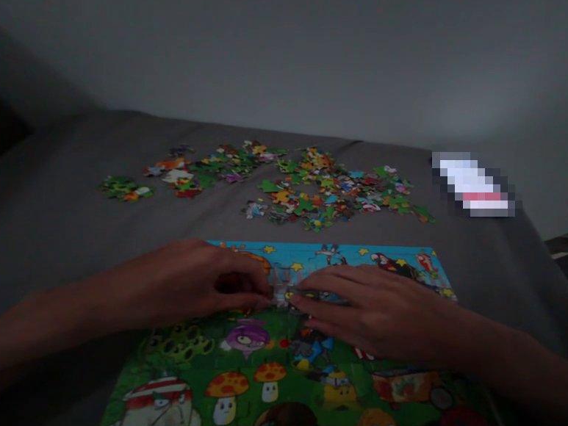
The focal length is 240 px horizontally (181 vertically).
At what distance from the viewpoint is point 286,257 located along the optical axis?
249 mm

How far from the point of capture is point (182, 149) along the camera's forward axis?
1.199 ft

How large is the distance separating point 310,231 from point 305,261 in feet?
0.175

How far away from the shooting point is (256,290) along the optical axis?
208mm

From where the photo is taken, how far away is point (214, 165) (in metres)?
0.347

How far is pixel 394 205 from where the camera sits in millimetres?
318

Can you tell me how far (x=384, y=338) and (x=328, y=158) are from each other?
33.1cm

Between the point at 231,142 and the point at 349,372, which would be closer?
the point at 349,372

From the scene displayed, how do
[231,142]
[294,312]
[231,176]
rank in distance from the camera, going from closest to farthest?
[294,312] < [231,176] < [231,142]

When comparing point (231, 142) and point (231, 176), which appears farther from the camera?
point (231, 142)

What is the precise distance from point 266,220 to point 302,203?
5.8 cm

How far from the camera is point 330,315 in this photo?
167mm

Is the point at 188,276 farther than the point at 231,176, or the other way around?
the point at 231,176

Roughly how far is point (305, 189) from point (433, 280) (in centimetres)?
21.5

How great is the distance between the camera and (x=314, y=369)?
170 millimetres

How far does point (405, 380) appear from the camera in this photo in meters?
0.163

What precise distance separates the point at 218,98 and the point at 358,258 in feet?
1.314

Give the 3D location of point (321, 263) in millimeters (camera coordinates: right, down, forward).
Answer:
(41, 74, 247)

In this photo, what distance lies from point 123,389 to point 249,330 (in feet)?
0.308

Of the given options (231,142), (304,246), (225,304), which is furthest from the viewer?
(231,142)

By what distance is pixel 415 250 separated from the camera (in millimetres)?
268

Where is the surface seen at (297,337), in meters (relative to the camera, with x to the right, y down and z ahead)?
(0.012, 0.143, 0.188)

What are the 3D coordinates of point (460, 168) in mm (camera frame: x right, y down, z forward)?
(280, -92, 367)
